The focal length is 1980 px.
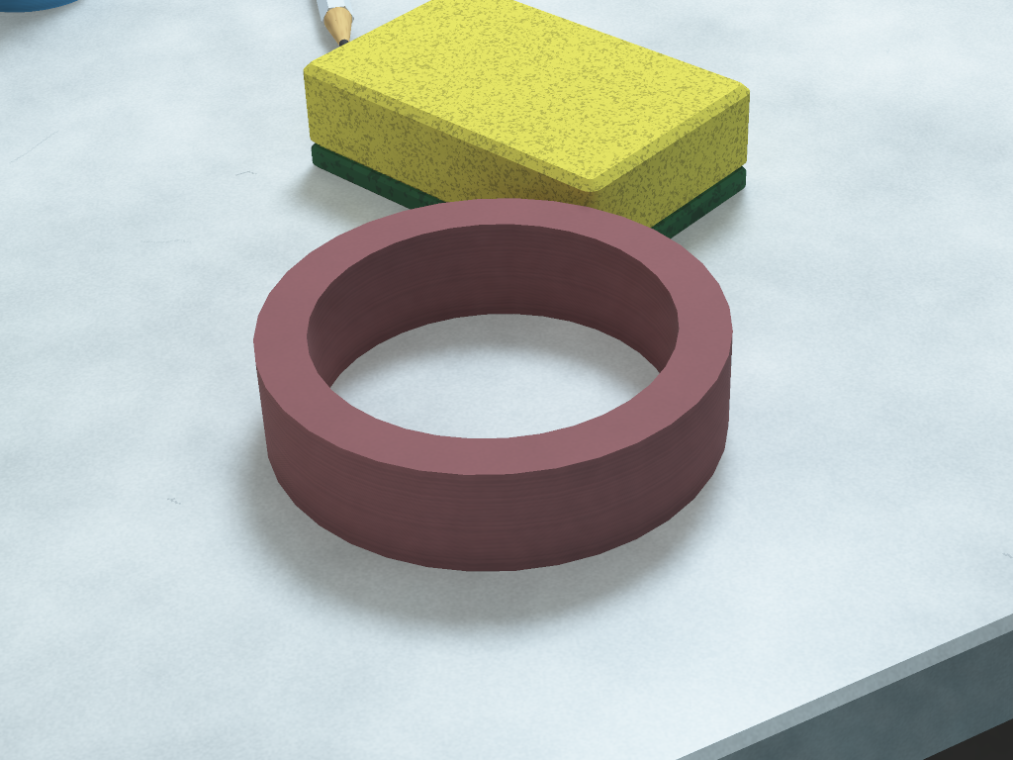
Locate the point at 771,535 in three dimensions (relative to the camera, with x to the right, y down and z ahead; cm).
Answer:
(5.2, 3.0, 38.6)

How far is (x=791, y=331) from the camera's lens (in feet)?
1.445

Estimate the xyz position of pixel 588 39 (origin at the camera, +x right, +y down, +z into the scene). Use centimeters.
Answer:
(2.0, -8.5, 49.4)

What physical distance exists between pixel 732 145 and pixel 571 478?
0.449ft

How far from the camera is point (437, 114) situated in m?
0.465

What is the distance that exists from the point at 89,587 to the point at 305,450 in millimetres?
49

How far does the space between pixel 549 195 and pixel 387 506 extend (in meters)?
0.103

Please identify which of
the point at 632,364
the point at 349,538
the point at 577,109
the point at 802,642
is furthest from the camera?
the point at 577,109

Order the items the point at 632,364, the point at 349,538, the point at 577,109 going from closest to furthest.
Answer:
the point at 349,538
the point at 632,364
the point at 577,109

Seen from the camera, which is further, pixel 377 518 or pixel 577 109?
pixel 577 109

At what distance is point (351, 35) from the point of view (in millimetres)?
564

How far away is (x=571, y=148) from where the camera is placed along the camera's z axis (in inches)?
17.73

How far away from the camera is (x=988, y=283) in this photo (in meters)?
0.453

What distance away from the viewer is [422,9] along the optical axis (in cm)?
51.0

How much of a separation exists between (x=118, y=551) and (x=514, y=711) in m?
0.090

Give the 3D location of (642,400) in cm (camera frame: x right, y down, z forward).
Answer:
(2.6, 0.4, 38.2)

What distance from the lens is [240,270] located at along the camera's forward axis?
1.533 feet

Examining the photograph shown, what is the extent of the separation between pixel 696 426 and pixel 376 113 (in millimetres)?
136

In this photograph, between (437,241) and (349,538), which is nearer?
(349,538)

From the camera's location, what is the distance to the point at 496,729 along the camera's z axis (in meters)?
0.347

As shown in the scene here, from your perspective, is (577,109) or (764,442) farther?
(577,109)

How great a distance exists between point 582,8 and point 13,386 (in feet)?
0.720

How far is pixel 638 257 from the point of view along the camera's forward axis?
16.63 inches
